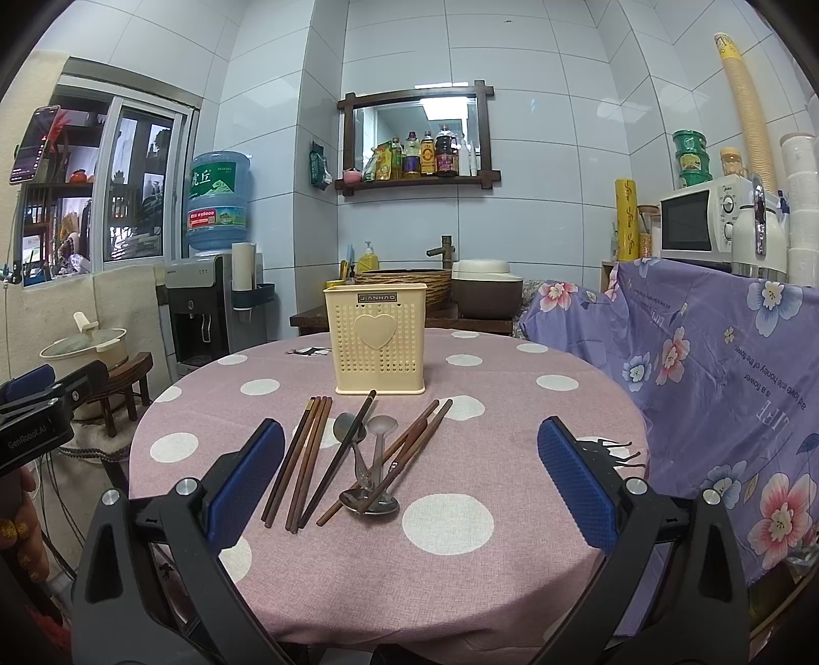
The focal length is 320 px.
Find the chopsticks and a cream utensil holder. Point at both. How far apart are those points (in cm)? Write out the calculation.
Chopsticks: pixel (309, 461), depth ≈ 28.7 cm
Cream utensil holder: pixel (376, 338), depth ≈ 43.8 cm
Gap in the image plane ≈ 13.3 cm
Depth gap = 43.8 − 28.7 = 15.1 cm
Total distance = √(gap in the image plane² + depth gap²) = √(13.3² + 15.1²) = 20.1 cm
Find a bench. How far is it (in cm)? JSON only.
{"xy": [461, 573], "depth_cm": 16.3}
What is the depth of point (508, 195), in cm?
131.1
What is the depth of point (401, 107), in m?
1.30
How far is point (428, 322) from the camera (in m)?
1.03
